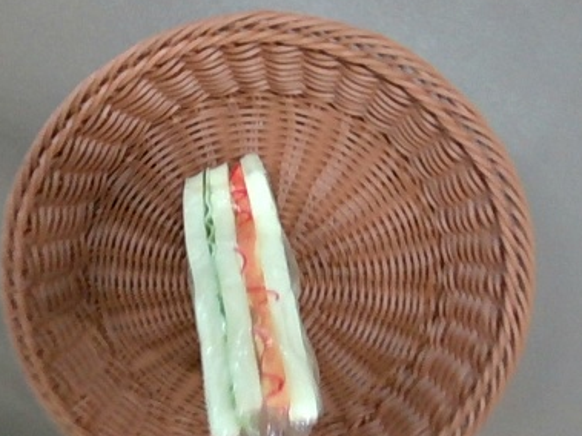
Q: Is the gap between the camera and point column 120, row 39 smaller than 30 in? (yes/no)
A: Yes.
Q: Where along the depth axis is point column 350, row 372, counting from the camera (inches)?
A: 15.0 in.
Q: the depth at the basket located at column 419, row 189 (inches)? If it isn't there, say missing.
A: 14.4 in.
